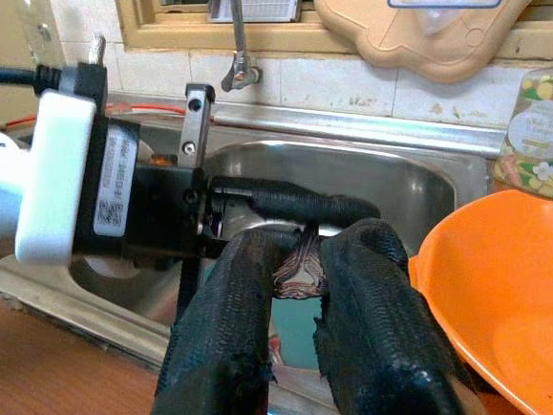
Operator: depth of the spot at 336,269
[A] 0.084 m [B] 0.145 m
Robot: [A]
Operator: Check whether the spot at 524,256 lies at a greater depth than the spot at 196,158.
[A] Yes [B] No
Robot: [A]
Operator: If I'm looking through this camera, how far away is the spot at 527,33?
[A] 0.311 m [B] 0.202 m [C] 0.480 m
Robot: [C]
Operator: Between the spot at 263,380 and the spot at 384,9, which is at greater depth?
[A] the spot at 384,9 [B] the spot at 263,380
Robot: [A]
